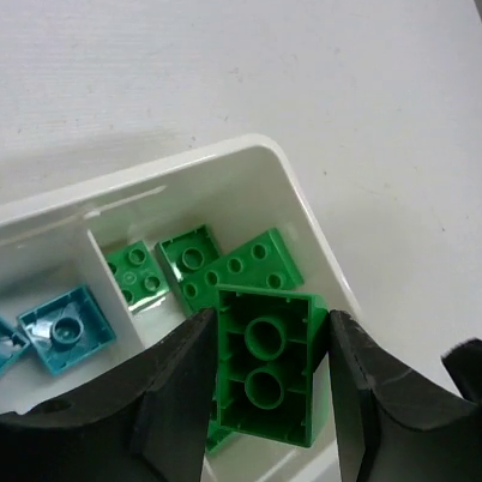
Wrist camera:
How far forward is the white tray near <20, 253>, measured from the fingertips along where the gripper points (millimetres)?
40 mm
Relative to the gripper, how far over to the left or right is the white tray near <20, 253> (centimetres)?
10 cm left
